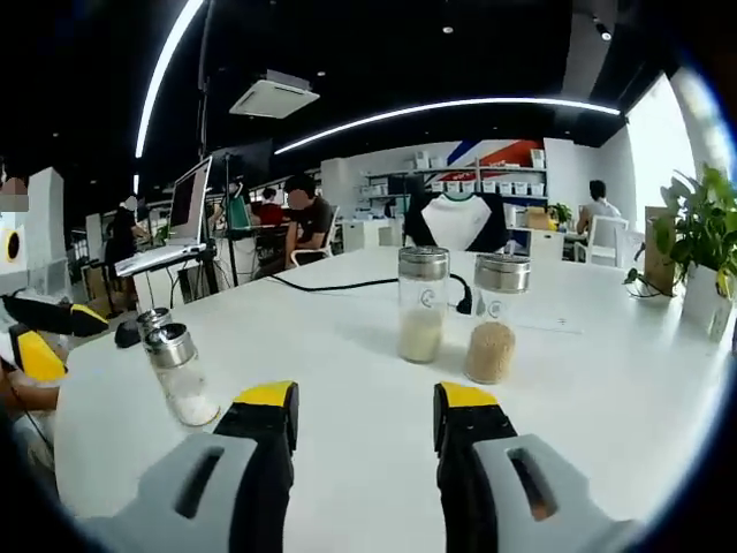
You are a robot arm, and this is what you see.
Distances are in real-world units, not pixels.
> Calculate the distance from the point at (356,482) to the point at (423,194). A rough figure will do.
About 118cm.
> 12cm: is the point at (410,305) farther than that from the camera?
Yep.
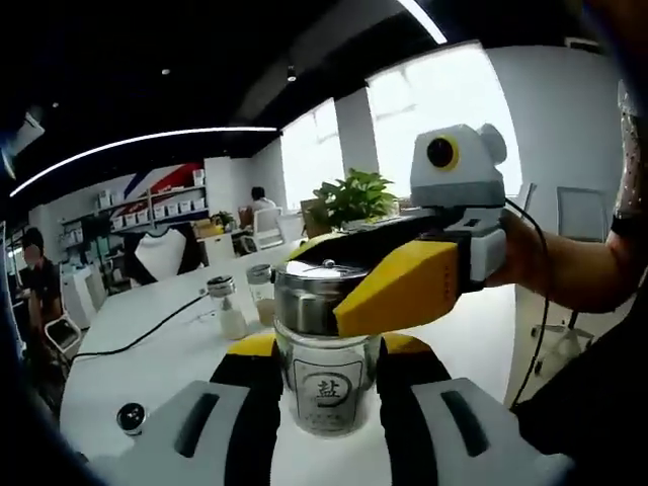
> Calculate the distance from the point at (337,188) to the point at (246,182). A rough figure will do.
About 499cm.
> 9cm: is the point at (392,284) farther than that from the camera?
Nope.
